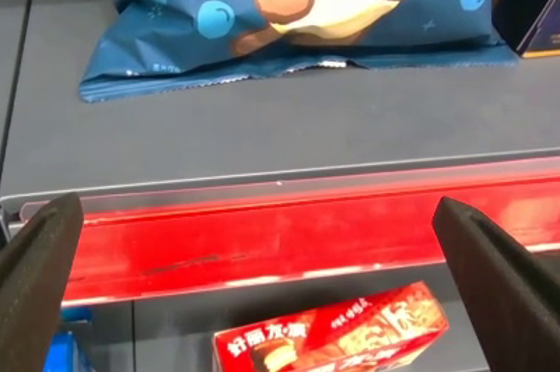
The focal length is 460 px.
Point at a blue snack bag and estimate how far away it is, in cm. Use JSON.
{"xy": [210, 27], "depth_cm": 18.1}
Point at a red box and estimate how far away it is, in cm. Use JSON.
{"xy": [301, 351], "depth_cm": 44.9}
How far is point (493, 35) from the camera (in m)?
0.23
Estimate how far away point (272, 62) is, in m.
0.21
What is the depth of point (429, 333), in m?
0.47
